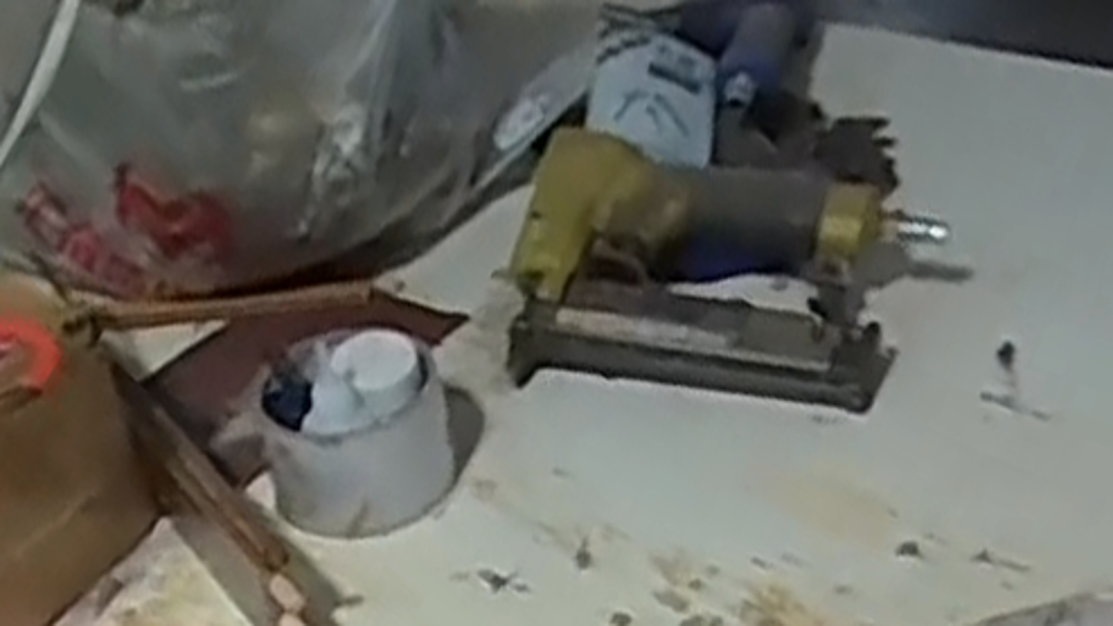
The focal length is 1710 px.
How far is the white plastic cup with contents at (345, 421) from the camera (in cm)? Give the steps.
Opposite edges: (356, 330), (356, 538)
Physical size ≈ 9.2 cm
Size in pixels = 538 − 330 = 208 px
Distance = focal length × physical size / size in pixels = 1710 × 9.2 / 208 = 75.6 cm
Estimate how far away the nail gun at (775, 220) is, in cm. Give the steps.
Opposite edges: (539, 162), (946, 239)
Physical size ≈ 20.0 cm
Size in pixels = √((946 − 539)² + (239 − 162)²) = 414 px
Distance = focal length × physical size / size in pixels = 1710 × 20.0 / 414 = 82.6 cm
